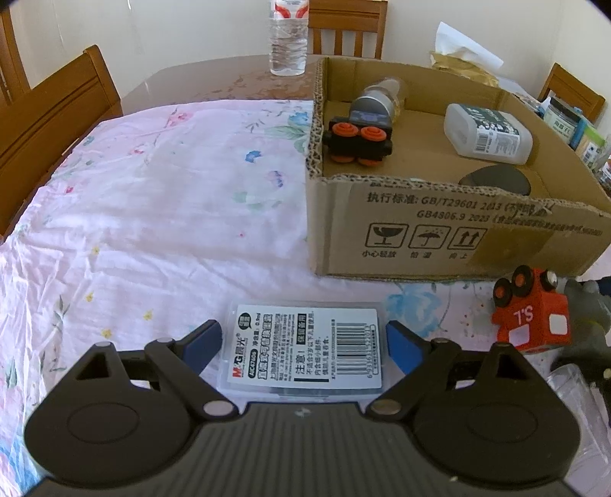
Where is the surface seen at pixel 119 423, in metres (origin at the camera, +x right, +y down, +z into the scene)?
(-0.042, 0.038, 0.047)

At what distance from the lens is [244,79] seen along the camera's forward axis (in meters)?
0.397

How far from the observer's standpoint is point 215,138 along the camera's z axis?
27.1cm

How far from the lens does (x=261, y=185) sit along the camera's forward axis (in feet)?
0.741

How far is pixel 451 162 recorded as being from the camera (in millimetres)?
228

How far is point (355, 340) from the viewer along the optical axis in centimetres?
14.6

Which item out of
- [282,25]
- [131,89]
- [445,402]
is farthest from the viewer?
[131,89]

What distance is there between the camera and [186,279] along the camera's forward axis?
0.172m

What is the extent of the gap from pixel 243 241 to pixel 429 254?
12.0 centimetres

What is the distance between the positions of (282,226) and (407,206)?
0.100 meters

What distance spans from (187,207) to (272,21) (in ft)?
1.140

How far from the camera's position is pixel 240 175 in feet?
0.768

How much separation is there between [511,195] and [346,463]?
135 mm

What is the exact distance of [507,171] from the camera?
19.9 centimetres

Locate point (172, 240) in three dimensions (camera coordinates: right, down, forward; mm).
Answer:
(-93, -12, 190)

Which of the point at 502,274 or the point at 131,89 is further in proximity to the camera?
the point at 131,89

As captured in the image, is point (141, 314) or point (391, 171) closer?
point (141, 314)

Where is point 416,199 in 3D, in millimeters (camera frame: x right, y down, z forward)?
(50, -25, 116)

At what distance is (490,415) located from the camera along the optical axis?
4.7 centimetres

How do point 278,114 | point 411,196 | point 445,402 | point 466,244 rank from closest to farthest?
1. point 445,402
2. point 411,196
3. point 466,244
4. point 278,114

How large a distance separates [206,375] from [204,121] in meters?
0.281

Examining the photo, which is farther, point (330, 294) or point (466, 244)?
point (330, 294)

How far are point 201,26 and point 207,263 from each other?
127.5 cm
